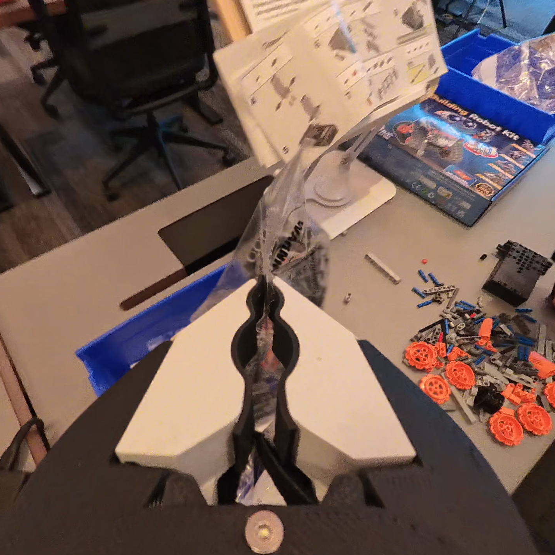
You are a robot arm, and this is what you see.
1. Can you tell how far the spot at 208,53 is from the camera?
1324 millimeters
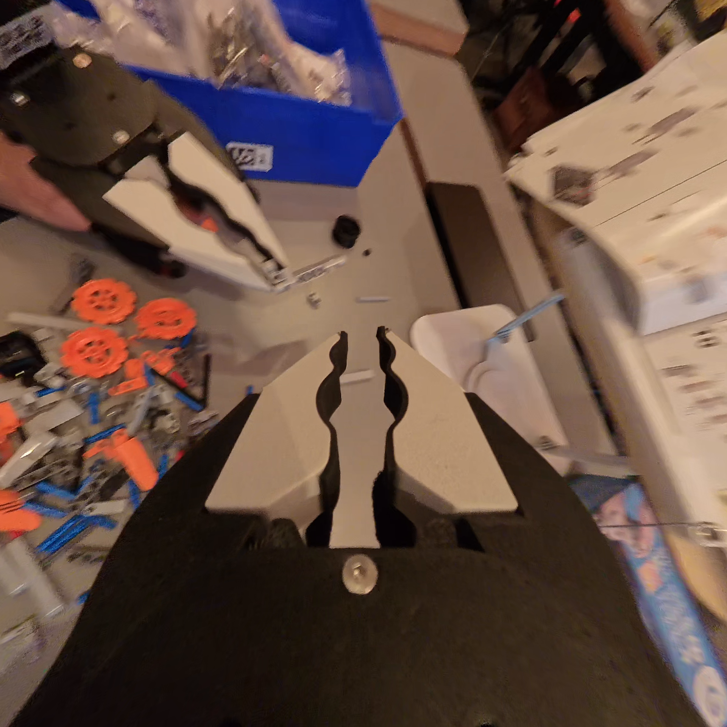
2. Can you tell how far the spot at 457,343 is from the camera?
368 millimeters
